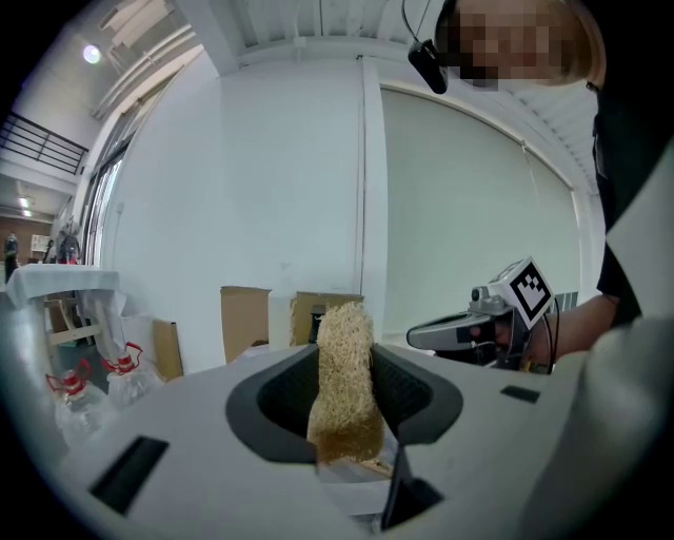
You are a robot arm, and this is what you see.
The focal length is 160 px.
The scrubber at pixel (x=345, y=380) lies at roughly 3.8 inches from the camera.
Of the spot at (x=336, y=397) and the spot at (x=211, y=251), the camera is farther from the spot at (x=211, y=251).
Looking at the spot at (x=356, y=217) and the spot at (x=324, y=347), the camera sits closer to the spot at (x=324, y=347).
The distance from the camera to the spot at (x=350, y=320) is 4.4 inches.
